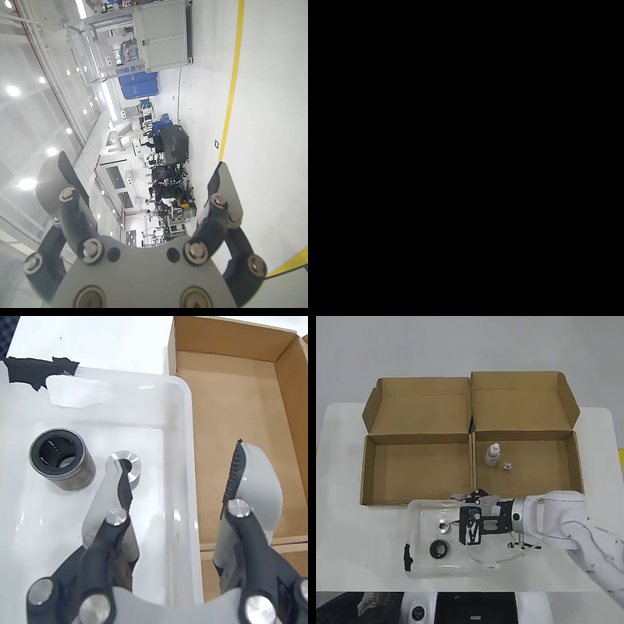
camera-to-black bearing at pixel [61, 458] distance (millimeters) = 283
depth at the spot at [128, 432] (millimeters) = 317
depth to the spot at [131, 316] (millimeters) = 381
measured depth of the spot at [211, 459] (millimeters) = 314
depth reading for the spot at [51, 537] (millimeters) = 274
